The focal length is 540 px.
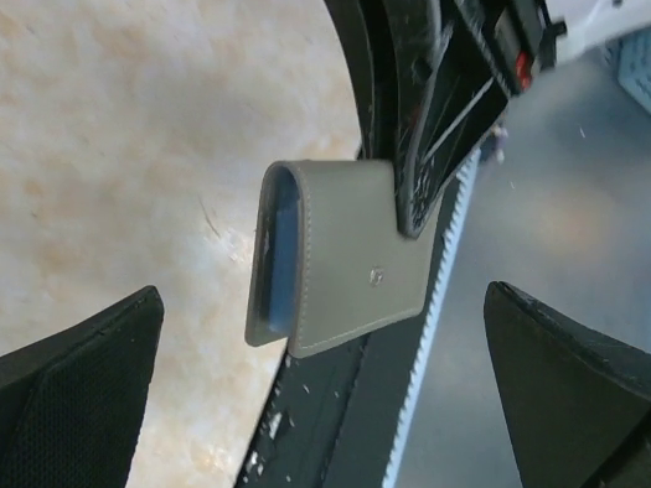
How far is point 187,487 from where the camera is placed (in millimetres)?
363

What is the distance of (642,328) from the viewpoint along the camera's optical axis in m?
0.66

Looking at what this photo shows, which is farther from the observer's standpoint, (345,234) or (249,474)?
(249,474)

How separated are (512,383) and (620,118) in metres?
0.72

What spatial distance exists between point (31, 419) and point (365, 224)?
0.504 ft

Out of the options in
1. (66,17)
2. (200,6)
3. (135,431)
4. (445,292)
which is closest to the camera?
(135,431)

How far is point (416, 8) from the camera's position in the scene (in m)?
0.18

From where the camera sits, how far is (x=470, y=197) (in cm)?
54.4

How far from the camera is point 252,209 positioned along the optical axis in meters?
0.42

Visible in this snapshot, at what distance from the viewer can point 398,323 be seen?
0.47 m

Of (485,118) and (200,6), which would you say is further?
(200,6)

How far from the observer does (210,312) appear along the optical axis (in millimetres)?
390

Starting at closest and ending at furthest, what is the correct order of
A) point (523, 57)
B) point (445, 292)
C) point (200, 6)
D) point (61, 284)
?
point (523, 57) < point (61, 284) < point (200, 6) < point (445, 292)

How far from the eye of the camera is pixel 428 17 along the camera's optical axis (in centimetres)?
18.4

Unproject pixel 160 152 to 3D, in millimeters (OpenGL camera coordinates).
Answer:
(-121, 67, -390)

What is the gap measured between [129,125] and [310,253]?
0.25 meters

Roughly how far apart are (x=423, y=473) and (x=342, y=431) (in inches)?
3.56

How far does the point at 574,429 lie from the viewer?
0.10 m

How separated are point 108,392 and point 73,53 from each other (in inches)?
13.07

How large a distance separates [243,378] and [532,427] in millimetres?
305

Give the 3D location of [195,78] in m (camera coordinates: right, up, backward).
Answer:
(-0.102, 0.129, -0.414)

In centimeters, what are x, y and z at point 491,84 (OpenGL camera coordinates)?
(7.4, 7.1, -23.5)

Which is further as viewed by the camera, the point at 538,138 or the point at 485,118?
the point at 538,138
